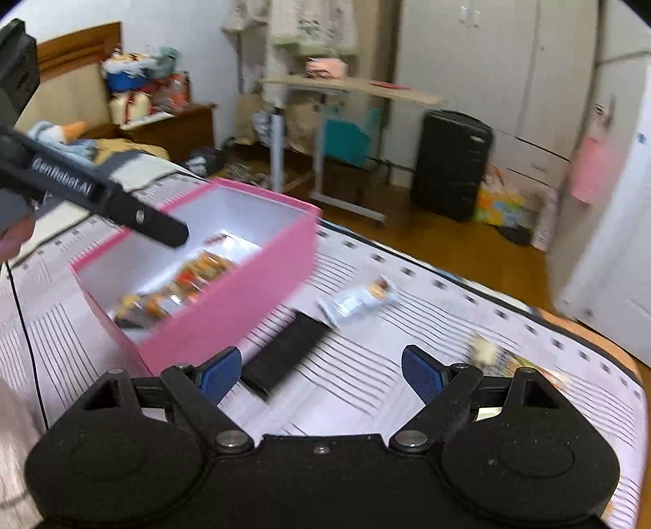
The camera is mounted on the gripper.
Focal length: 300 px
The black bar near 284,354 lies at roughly 350 millimetres from the camera.
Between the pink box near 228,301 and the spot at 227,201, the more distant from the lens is the spot at 227,201.
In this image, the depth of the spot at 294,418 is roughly 295 millimetres.
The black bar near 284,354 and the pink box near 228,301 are 94 millimetres apart.
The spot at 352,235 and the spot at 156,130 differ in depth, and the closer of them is the spot at 352,235.
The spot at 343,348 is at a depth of 365 millimetres.
